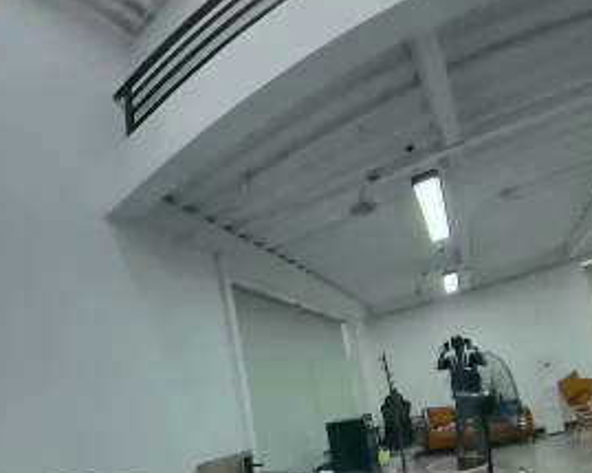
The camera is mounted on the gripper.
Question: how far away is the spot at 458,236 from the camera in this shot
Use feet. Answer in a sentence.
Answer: The estimated depth of the spot at 458,236 from the camera is 13.4 feet.

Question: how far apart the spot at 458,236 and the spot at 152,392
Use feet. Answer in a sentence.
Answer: The segment joining the spot at 458,236 and the spot at 152,392 has a length of 12.3 feet.

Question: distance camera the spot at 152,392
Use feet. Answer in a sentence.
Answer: In this image, the depth of the spot at 152,392 is roughly 5.6 feet.

